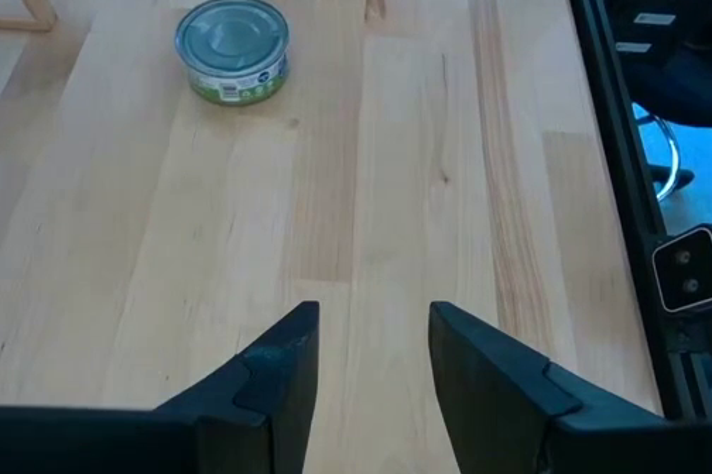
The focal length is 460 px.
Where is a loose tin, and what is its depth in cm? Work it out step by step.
Pixel: (233, 48)
Edge pixels: (177, 50), (286, 50)
Size in pixels = 286 - 177 = 109 px
True size ~ 7.9 cm
Distance from the camera = focal length * true size / size in pixels = 460 * 7.9 / 109 = 33.3 cm
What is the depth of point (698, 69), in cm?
68.4
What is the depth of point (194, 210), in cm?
31.2
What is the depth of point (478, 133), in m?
0.35
